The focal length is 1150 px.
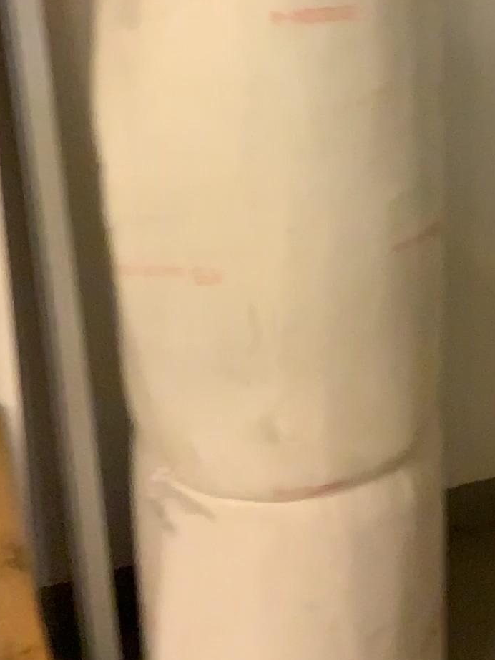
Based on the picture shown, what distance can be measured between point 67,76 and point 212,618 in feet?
3.30

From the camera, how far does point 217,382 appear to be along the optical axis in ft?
5.78

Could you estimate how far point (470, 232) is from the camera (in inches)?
101

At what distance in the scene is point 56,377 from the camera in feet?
7.42

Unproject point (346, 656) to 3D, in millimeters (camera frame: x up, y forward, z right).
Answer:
(-537, 1977, 166)

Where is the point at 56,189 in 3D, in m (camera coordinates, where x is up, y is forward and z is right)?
(0.27, 2.24, -0.37)

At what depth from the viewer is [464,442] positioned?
2793mm

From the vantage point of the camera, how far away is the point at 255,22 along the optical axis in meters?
1.54

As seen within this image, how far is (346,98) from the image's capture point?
5.34 ft

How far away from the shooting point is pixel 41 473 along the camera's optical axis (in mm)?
2213

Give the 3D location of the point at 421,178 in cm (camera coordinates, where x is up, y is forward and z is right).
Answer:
(24, 177, 27)

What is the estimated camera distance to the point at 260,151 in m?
1.61

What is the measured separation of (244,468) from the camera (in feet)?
5.96
